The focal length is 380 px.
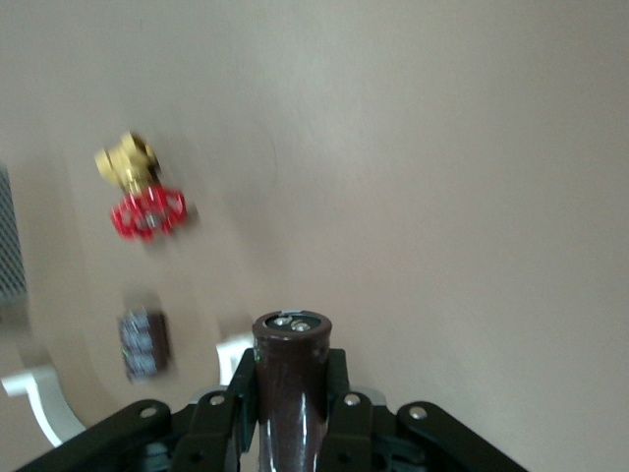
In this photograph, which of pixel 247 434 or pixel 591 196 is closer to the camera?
pixel 247 434

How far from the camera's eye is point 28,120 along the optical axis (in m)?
0.30

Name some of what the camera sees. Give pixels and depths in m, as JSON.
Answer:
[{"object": "capacitor", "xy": [291, 379], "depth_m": 0.137}]

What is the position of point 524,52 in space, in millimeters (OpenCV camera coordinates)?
(145, -132, 265)

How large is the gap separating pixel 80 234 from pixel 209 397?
9.73 inches

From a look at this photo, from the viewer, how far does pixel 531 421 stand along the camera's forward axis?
0.894ft

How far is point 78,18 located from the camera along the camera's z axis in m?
0.30

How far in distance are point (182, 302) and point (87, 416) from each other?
0.411ft

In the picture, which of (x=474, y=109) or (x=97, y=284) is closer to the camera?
(x=474, y=109)

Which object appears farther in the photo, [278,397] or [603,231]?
[603,231]

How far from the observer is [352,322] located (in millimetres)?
283

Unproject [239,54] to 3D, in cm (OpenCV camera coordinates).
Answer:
(-5.9, -13.9, 28.5)

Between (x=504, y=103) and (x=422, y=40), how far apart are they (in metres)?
0.07

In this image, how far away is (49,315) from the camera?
12.10 inches

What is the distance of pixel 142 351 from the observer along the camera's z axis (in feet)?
0.89

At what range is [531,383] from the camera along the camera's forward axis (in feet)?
0.89

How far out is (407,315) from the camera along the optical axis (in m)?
0.28

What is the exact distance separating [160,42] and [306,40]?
113mm
